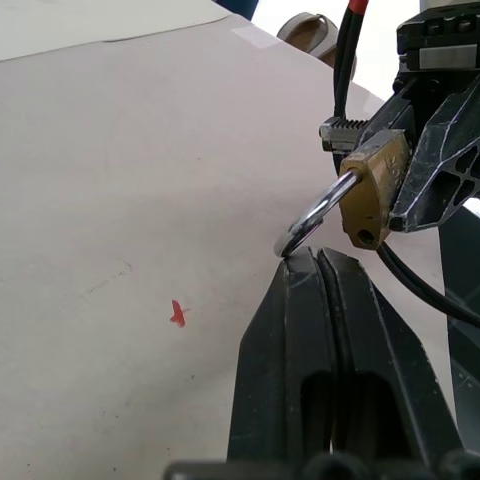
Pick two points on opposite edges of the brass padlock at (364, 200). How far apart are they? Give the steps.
True size ≈ 3.1 cm
Endpoints: (353, 244), (384, 129)
Size in the image = √((384 - 353)² + (244 - 129)²) = 119 px
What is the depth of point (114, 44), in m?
0.387
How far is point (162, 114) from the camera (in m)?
0.328
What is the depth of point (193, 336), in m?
0.198
